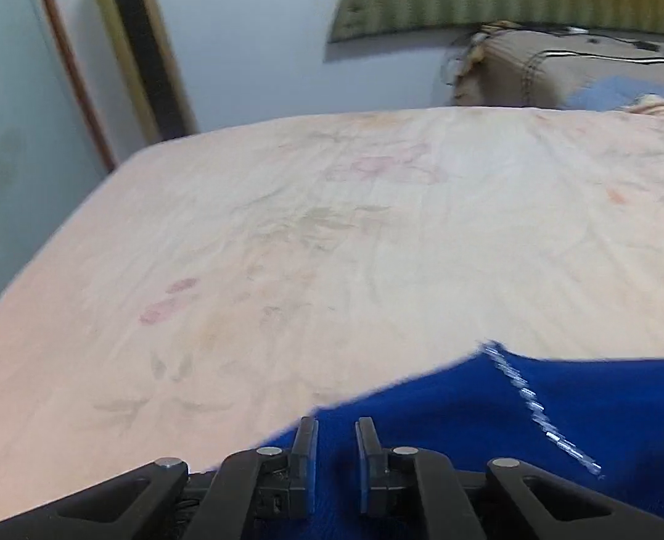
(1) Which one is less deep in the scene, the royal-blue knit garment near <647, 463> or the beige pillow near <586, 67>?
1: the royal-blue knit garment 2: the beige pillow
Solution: 1
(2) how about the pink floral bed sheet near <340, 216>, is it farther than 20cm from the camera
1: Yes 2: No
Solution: 1
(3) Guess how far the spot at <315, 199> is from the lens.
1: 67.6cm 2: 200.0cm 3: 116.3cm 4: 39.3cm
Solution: 4
